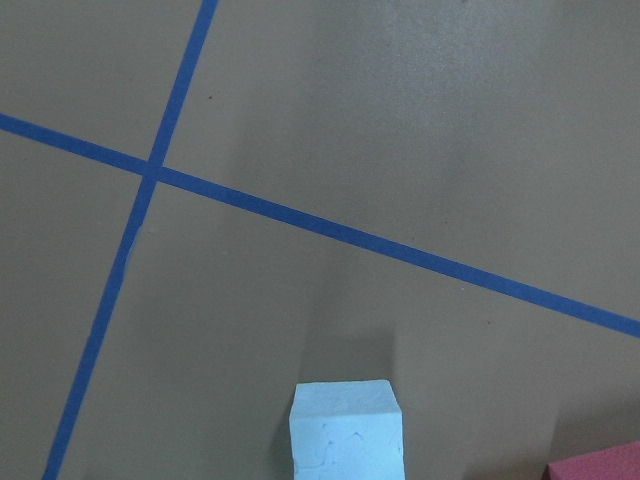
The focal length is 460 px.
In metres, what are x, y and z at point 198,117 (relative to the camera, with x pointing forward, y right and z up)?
(0.291, -0.077, 0.076)

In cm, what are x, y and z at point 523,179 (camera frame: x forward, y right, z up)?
(28.4, 12.5, 3.6)

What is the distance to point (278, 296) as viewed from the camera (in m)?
0.290

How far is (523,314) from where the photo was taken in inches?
11.23

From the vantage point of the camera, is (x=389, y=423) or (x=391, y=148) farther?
(x=391, y=148)

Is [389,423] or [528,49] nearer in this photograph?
[389,423]

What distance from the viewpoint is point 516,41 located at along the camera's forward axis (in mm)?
284

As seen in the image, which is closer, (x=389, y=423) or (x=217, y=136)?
(x=389, y=423)

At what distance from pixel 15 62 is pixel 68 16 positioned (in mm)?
45

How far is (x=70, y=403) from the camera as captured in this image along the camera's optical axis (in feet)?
0.970

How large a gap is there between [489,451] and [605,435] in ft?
0.237

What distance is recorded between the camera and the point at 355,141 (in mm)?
288

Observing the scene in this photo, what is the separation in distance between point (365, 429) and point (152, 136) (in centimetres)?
21.5

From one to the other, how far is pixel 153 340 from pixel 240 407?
0.070 m

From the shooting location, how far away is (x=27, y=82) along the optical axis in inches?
11.62

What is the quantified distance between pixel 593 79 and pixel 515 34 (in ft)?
0.181

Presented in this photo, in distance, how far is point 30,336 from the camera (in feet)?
0.972

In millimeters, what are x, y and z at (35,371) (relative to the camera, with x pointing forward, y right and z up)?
(296, -183, -86)

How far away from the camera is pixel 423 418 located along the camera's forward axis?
0.945ft

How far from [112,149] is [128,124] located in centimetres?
1.9

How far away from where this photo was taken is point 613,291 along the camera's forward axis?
283mm
